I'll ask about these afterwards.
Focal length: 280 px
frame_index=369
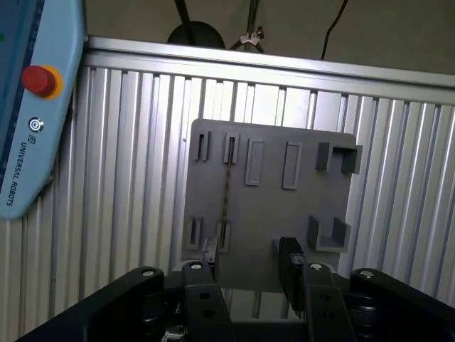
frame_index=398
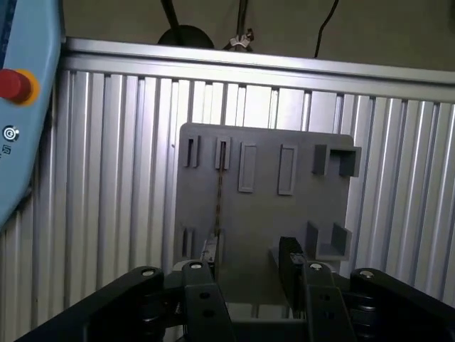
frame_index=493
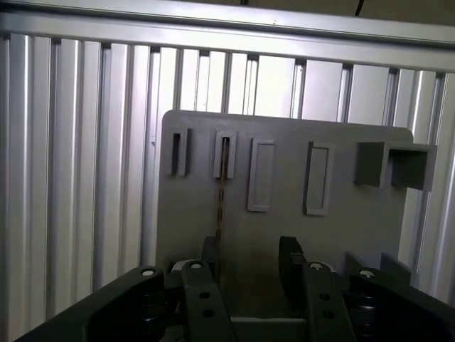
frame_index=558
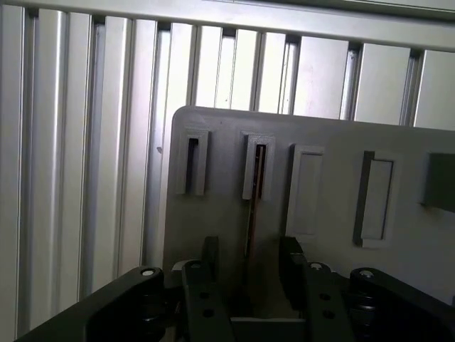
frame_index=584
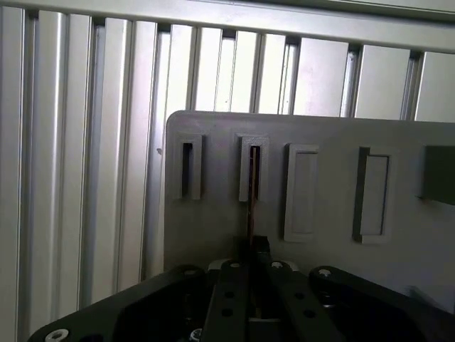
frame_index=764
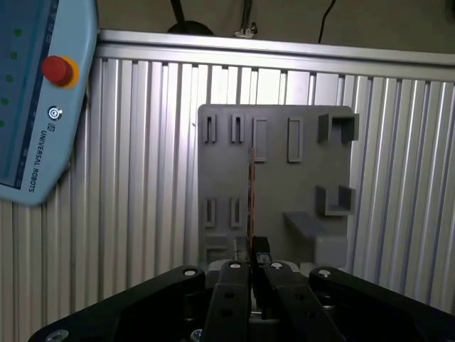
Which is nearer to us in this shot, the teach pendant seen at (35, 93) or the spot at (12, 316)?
The teach pendant seen at (35, 93)

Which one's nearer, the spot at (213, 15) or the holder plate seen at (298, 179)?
The holder plate seen at (298, 179)

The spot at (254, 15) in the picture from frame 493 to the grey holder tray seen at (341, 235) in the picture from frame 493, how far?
Approximately 0.193 m

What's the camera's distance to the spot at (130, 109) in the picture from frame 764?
Approximately 0.375 m

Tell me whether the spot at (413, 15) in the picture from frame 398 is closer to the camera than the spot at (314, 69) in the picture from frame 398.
No

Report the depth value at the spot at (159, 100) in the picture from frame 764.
Approximately 0.373 m

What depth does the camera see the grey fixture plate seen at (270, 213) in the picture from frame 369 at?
Approximately 0.358 m

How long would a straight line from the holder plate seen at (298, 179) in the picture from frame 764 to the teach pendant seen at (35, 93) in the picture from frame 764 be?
Approximately 0.345 m

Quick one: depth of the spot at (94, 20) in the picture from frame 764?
Approximately 0.324 m

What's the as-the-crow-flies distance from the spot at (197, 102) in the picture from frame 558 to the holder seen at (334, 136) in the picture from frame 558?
Approximately 0.086 m

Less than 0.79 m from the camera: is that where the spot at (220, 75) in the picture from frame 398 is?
Yes

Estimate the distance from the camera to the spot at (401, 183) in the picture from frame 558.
Approximately 0.174 m

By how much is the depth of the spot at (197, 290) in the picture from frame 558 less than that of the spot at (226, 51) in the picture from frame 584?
0.084 m

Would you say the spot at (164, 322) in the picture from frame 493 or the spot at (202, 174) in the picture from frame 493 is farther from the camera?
The spot at (202, 174) in the picture from frame 493

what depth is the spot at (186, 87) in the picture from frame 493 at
Approximately 0.229 m

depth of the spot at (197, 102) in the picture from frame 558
Approximately 0.174 m

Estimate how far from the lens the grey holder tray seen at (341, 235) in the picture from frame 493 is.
Approximately 0.235 m

